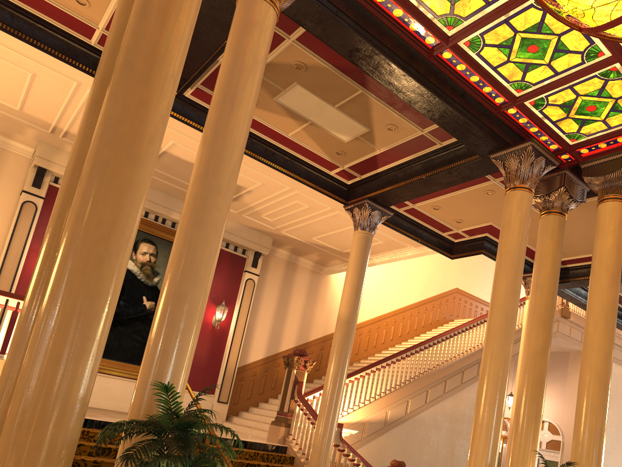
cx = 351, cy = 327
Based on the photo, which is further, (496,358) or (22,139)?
(22,139)

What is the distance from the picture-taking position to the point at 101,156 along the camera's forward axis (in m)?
2.84

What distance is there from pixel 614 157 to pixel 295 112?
4269 mm

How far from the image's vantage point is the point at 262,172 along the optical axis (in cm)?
978

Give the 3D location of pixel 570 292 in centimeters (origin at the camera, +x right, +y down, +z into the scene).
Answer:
(504, -82, 1222)

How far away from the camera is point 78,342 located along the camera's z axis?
2.69m

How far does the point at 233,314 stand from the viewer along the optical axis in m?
13.0

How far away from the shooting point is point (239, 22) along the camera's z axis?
434 centimetres

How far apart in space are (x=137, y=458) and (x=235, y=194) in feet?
29.3

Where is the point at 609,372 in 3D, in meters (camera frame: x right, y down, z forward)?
(3.03, 0.53, 6.21)

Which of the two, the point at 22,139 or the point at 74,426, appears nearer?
the point at 74,426

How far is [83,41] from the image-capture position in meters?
6.72

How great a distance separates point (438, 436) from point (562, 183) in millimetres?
6872

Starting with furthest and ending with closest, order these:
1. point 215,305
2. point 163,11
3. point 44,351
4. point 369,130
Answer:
point 215,305
point 369,130
point 163,11
point 44,351

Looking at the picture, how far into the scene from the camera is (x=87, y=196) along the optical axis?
279 cm

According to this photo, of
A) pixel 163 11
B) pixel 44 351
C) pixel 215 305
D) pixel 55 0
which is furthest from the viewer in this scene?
pixel 215 305

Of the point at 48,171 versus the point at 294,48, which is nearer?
the point at 294,48

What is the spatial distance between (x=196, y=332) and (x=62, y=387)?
140 centimetres

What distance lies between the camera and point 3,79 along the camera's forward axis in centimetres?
821

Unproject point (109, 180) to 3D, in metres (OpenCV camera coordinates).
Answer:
(-1.31, -0.78, 2.82)

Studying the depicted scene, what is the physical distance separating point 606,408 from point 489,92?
400cm

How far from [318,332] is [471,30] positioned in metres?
10.2

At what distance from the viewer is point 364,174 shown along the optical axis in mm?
8912
